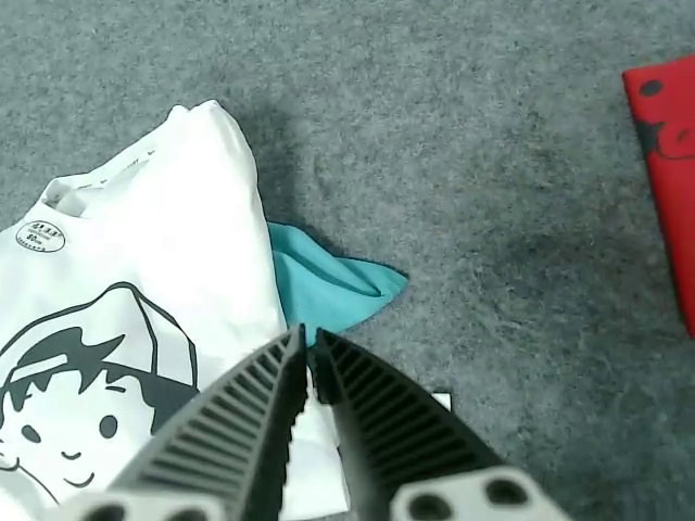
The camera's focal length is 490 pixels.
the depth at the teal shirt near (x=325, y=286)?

288 mm

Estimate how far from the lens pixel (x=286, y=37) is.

348 mm

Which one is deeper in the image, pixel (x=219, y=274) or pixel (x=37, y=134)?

pixel (x=37, y=134)

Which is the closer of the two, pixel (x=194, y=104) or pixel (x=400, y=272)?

pixel (x=400, y=272)

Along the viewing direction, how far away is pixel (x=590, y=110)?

290 mm

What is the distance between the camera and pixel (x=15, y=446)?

239 mm

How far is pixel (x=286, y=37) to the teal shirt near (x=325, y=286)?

185 mm

